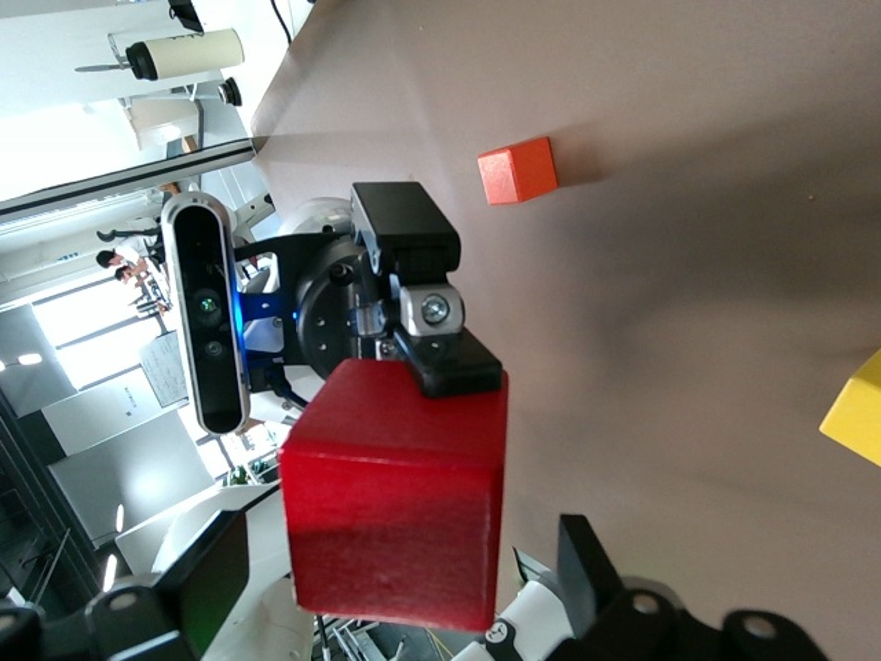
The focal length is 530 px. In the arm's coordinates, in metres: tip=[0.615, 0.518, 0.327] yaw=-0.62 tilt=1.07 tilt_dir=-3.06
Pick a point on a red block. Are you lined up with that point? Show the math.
Red block: at (393, 471)
Where the gripper would land if it went straight down: (413, 523)
Gap right in the image ~ -0.010 m
Gap up in the image ~ 0.015 m
Image right, in the arm's axes = (cos(yaw), sin(yaw)) = (cos(-0.62), sin(-0.62)) = (0.814, -0.581)
Image up, in the arm's axes = (-sin(yaw), cos(yaw)) = (0.581, 0.814)
Move = gap right * image right + gap up * image up = -0.010 * (0.814, -0.581) + 0.015 * (0.581, 0.814) = (0.001, 0.018) m
New position = tip + move = (0.615, 0.518) + (0.001, 0.018) = (0.616, 0.536) m
Length of the move = sqrt(0.001**2 + 0.018**2) = 0.018 m
Lined up (within 0.02 m)? 0.018 < 0.02, so yes
